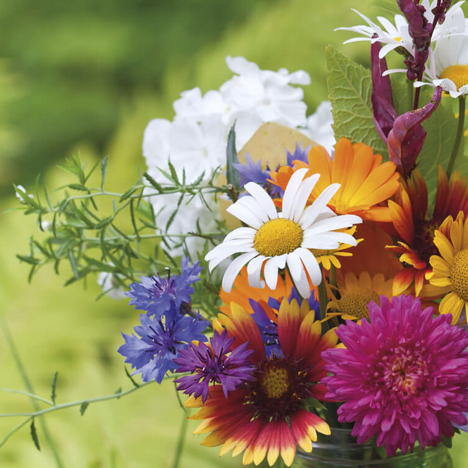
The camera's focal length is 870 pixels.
**Depth estimate for the white flower cluster on stem at <211, 137>, please. [metres]**
0.335

**What gripper opening do I need for the pink aster flower at <402, 375>? [metres]**
0.044

